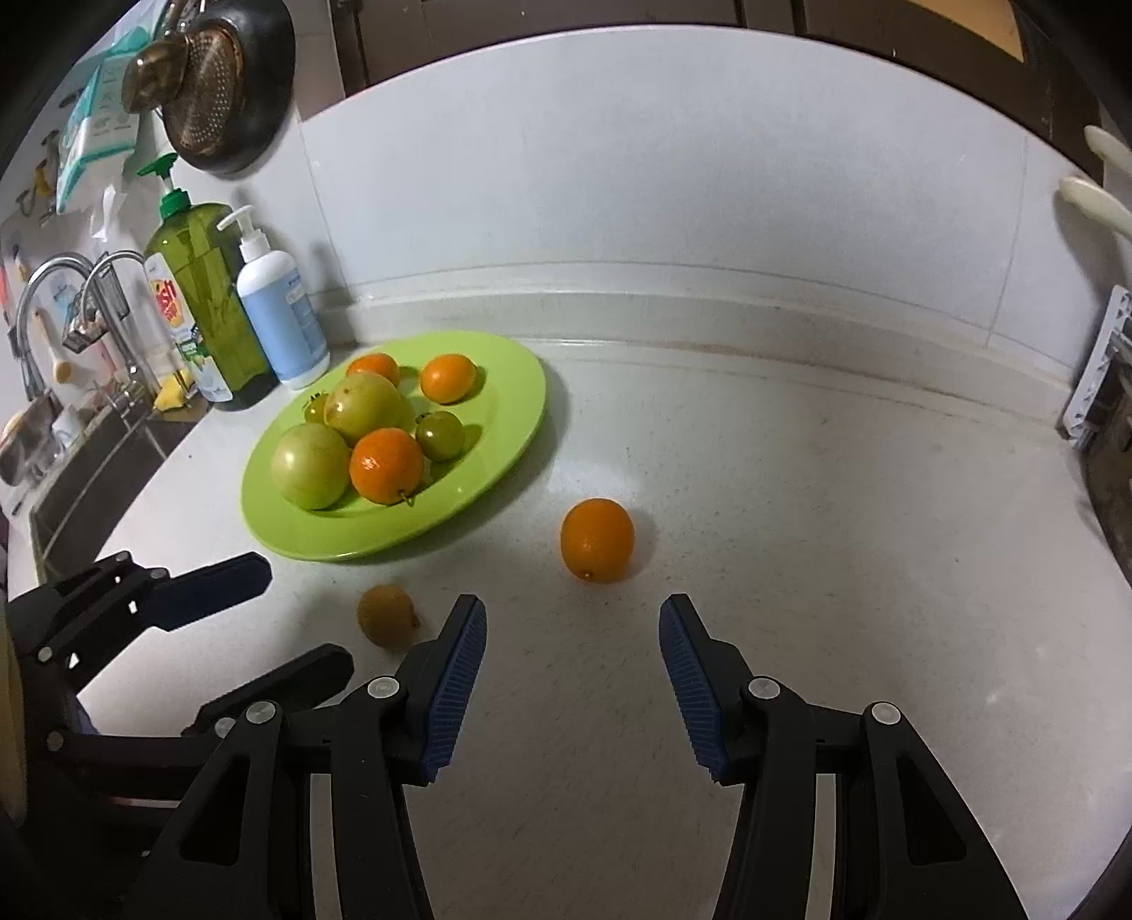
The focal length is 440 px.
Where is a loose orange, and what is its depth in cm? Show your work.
Pixel: (596, 540)
Edges: (597, 498), (597, 582)
Size in the image = 582 − 498 = 84 px
True size ≈ 3.4 cm
Distance = focal length × true size ÷ size in the image = 440 × 3.4 ÷ 84 = 17.8 cm
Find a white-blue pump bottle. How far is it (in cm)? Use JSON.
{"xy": [280, 312], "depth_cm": 29.4}
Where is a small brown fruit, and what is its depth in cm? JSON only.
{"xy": [386, 614], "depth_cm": 16.1}
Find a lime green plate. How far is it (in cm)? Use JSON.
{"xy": [510, 383], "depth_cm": 27.3}
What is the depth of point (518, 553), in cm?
20.2
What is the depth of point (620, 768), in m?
0.132
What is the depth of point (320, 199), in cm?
28.8
